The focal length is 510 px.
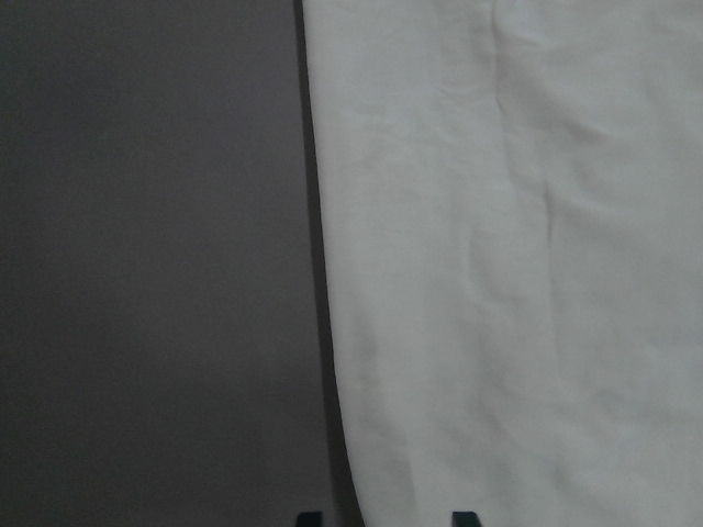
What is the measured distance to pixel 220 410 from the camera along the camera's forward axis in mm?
180

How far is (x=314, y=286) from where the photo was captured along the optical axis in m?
0.190

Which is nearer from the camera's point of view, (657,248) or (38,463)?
(38,463)

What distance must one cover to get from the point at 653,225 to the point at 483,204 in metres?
0.068

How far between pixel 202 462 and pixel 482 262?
0.124 meters

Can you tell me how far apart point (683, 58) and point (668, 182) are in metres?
0.054

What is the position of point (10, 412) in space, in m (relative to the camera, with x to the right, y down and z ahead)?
(-0.114, 0.049, 0.170)

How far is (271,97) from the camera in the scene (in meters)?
0.194

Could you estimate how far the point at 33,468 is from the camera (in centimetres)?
16.9

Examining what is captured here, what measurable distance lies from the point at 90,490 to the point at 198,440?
38 millimetres

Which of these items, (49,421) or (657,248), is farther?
(657,248)

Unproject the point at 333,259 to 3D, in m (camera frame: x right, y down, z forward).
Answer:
(-0.007, -0.003, 0.186)

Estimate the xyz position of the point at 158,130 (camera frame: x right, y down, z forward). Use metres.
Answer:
(-0.071, -0.050, 0.187)

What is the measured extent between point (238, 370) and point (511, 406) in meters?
0.100

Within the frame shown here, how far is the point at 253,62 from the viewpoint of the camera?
0.638 feet

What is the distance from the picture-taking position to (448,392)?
184 mm

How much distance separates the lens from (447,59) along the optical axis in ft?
0.661

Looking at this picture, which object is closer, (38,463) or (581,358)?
(38,463)

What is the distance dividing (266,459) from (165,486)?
35 millimetres

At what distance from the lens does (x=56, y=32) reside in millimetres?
185

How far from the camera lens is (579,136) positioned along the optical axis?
0.203m
